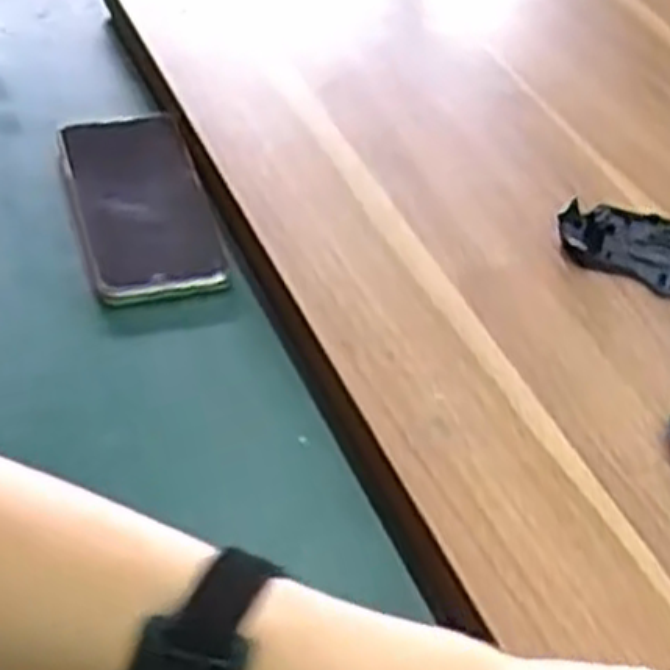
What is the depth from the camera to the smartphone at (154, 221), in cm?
70.8
